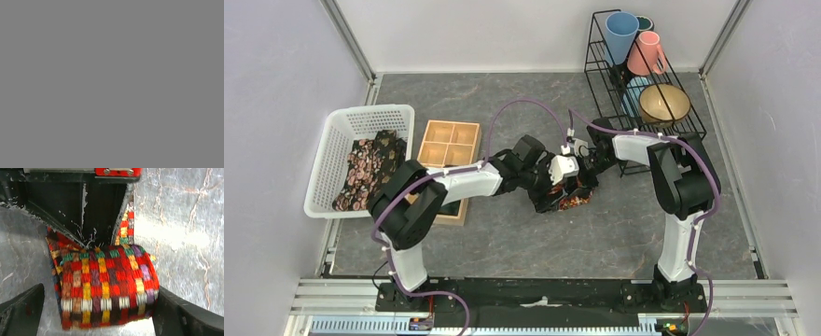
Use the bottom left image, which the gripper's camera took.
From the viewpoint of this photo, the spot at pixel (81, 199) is 11.5 centimeters away.
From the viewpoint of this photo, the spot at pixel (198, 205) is 18.8 centimeters away.
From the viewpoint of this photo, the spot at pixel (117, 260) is 12.9 centimeters away.
